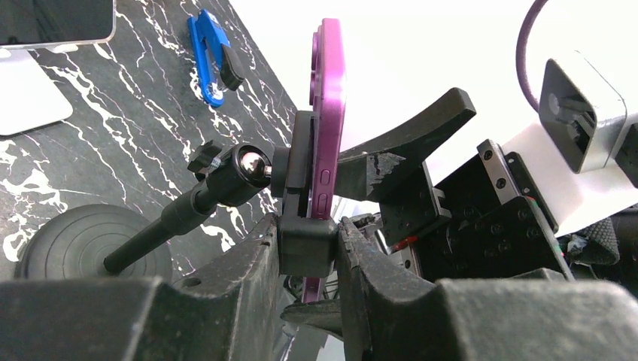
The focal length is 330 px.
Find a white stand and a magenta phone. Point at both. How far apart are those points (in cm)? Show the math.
White stand: pixel (34, 104), depth ≈ 27.2 cm
Magenta phone: pixel (329, 59), depth ≈ 10.9 cm
Offset across the image ≈ 24.3 cm
Depth offset = 27.2 − 10.9 = 16.3 cm
Distance = √(offset across the image² + depth offset²) = √(24.3² + 16.3²) = 29.3 cm
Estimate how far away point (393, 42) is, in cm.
60.7
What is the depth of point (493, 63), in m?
0.576
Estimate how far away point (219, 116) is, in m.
0.475
